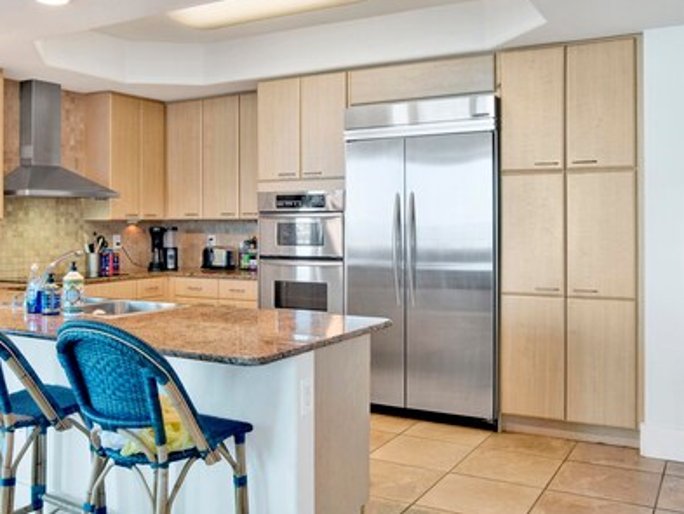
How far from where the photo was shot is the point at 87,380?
1.98 meters

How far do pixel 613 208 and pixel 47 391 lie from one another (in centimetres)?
304

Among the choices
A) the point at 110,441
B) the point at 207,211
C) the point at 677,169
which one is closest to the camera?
the point at 110,441

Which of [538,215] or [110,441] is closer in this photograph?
[110,441]

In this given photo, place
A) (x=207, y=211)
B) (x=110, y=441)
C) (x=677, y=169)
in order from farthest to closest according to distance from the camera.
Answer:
1. (x=207, y=211)
2. (x=677, y=169)
3. (x=110, y=441)

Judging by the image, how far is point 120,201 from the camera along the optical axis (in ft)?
17.5

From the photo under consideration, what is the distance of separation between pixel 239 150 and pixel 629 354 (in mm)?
3133

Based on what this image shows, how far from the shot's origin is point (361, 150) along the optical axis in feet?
14.7

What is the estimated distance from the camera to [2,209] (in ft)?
14.7

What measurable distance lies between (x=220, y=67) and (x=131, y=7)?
1.78m

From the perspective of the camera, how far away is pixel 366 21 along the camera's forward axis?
4426mm

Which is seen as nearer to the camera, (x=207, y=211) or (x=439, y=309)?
(x=439, y=309)

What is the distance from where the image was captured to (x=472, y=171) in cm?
416

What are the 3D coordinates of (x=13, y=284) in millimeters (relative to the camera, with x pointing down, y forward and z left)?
(182, 4422, 2140)

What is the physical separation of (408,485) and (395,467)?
0.80 feet

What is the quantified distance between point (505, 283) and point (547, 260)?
0.27 m

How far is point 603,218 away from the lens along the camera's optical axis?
156 inches

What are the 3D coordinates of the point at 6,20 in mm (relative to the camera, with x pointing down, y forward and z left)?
(-1190, 3352, 1690)

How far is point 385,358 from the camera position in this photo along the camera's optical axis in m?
4.49

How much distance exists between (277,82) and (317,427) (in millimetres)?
3074

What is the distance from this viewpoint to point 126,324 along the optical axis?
2.59 meters

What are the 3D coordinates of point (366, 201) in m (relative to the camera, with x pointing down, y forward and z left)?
(-0.36, 4.48, -0.15)

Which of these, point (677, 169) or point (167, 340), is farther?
point (677, 169)
